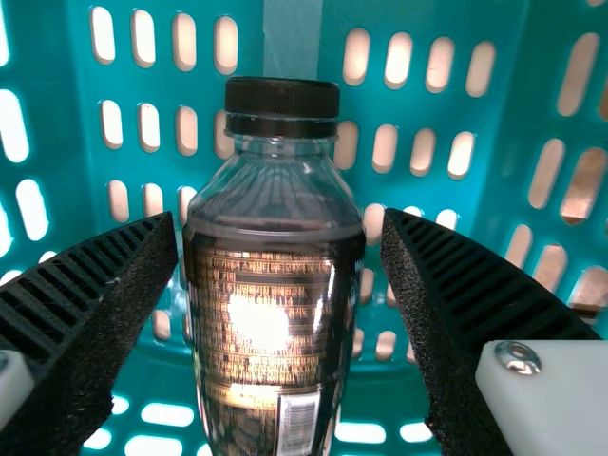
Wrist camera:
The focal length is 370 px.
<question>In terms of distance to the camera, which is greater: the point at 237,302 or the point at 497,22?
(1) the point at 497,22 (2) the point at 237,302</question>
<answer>1</answer>
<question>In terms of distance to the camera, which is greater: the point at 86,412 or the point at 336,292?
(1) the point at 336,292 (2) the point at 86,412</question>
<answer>1</answer>
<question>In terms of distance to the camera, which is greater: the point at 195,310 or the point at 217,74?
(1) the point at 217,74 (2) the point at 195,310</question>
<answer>1</answer>
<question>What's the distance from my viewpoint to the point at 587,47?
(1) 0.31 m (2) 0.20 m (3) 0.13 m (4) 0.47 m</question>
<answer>3</answer>
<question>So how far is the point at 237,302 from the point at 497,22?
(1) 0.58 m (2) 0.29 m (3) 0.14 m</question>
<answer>3</answer>
